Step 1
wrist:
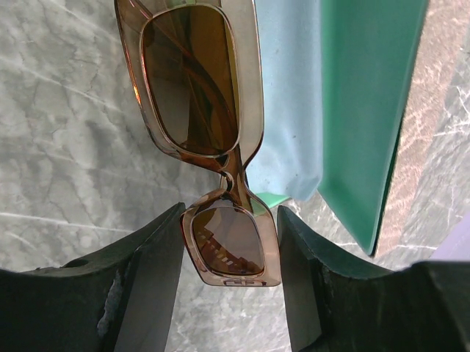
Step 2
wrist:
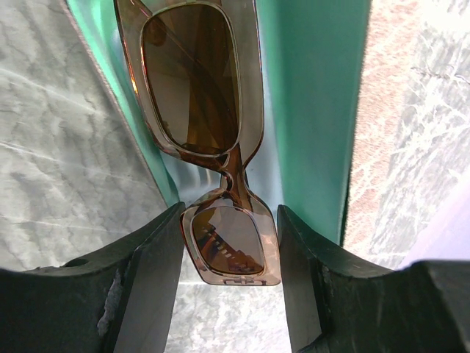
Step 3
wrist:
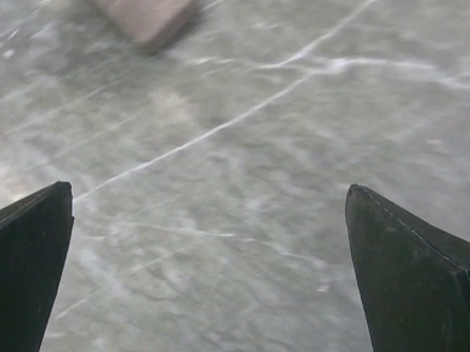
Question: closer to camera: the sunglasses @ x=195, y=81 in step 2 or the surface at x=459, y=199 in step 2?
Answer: The sunglasses @ x=195, y=81 in step 2.

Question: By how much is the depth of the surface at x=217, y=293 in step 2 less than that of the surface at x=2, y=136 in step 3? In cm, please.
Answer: 14.0 centimeters.

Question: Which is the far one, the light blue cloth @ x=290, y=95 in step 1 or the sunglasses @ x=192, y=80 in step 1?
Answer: The light blue cloth.

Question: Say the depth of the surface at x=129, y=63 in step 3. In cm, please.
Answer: 39.9 centimeters.

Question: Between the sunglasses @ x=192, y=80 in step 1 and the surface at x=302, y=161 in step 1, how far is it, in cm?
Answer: 11.6 centimeters.

